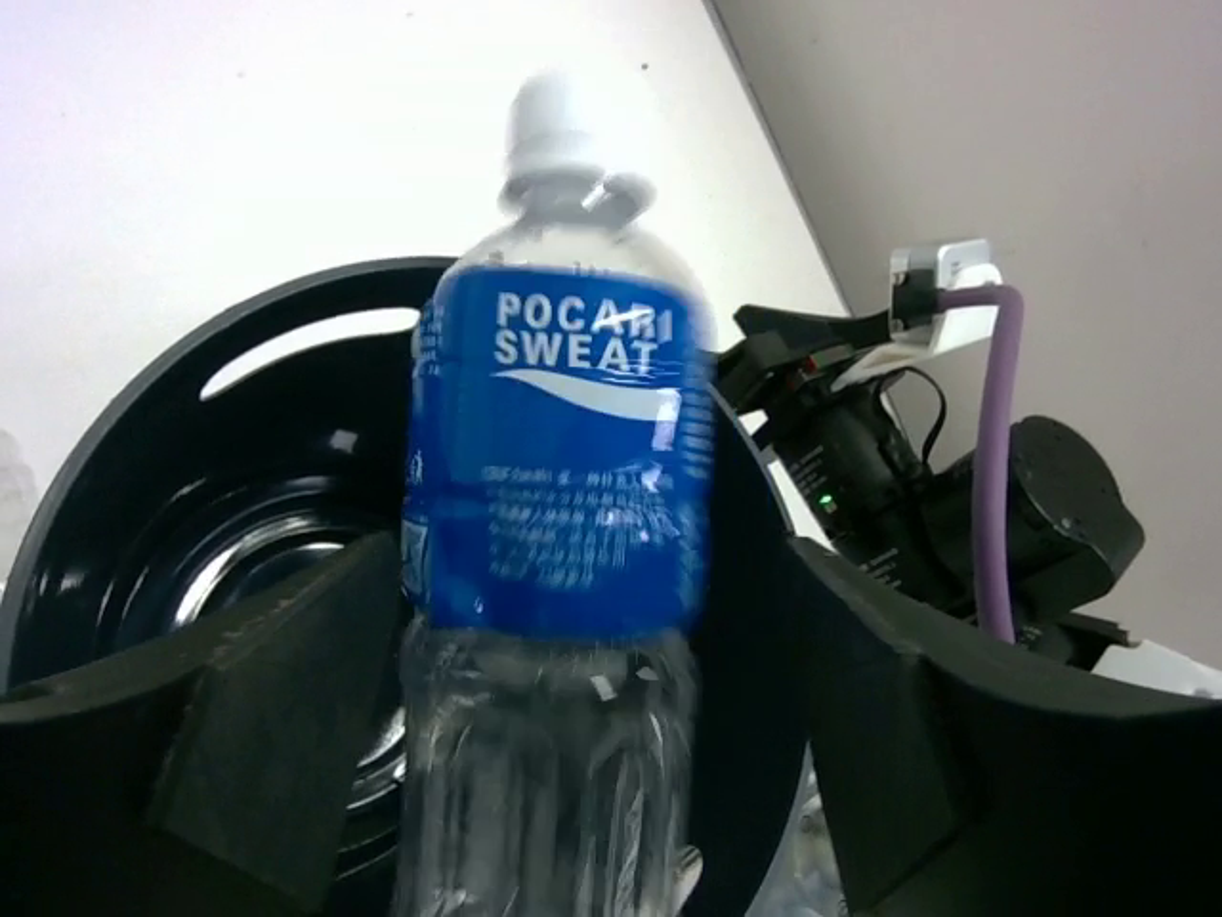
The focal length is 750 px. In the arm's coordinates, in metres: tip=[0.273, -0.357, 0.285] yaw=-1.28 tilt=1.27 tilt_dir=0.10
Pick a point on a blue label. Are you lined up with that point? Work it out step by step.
Blue label: at (562, 430)
Where the gripper would land, going straight down: (584, 552)
Gap right in the picture ~ -0.019 m
Gap up in the picture ~ 0.013 m
Picture right, in the arm's axes = (cos(yaw), sin(yaw)) = (cos(-1.28), sin(-1.28)) = (0.287, -0.958)
Picture up, in the arm's axes = (-sin(yaw), cos(yaw)) = (0.958, 0.287)
Move = gap right * picture right + gap up * picture up = -0.019 * (0.287, -0.958) + 0.013 * (0.958, 0.287) = (0.007, 0.022) m
Target = tip + move = (0.273, -0.357) + (0.007, 0.022) = (0.280, -0.335) m
Distance to move = sqrt(0.007**2 + 0.022**2) = 0.023 m
Lined up (within 0.02 m)? 0.023 >= 0.02, so no
